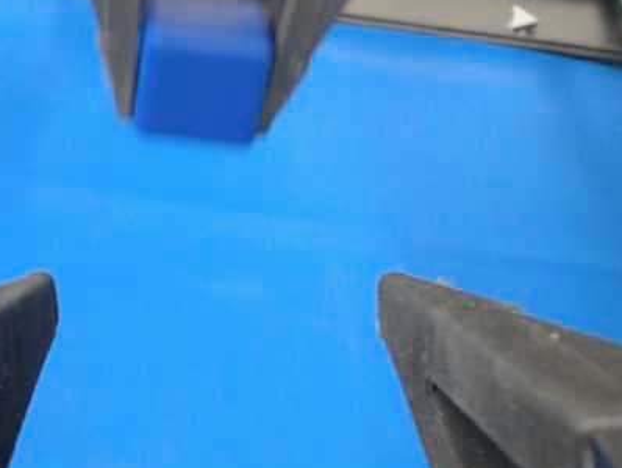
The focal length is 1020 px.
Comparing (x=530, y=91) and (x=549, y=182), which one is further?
(x=530, y=91)

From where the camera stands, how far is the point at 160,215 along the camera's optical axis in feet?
1.934

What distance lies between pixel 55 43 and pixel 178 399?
325 mm

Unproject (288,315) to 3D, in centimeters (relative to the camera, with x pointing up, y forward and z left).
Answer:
(-4.4, 55.0, 1.2)

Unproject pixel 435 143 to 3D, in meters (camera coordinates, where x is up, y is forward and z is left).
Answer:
(0.062, 0.702, -0.084)

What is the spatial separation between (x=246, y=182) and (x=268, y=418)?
0.184 metres

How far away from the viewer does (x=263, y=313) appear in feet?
1.794

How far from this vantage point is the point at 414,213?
639mm

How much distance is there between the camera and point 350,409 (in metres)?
0.508

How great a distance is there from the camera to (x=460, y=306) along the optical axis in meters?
0.137

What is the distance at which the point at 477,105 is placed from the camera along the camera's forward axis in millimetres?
748

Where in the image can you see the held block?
(199, 68)

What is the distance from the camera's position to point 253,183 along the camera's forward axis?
629 millimetres

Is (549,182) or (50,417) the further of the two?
(549,182)

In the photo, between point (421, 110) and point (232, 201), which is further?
point (421, 110)

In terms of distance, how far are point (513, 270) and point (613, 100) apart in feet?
0.769

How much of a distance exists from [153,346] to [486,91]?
0.365 m

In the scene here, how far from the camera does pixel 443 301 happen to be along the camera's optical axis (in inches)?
5.58
